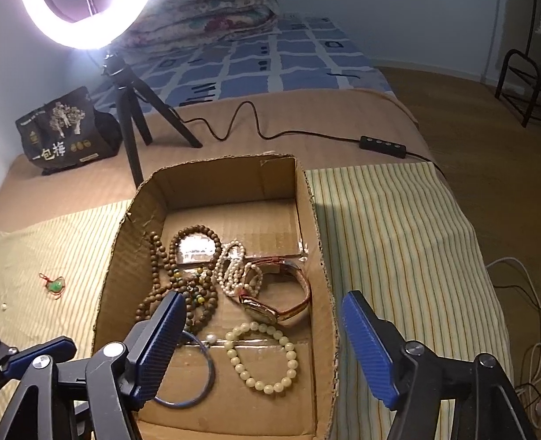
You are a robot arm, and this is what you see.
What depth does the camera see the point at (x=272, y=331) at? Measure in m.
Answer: About 0.209 metres.
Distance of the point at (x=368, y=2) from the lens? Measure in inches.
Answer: The depth is 41.2 inches.
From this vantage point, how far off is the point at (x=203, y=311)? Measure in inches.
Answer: I'd estimate 9.0 inches.
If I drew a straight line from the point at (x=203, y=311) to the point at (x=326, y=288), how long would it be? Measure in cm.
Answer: About 11.8 centimetres apart.
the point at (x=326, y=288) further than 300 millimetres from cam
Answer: No
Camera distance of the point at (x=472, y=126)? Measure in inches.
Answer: Somewhere near 36.1 inches.
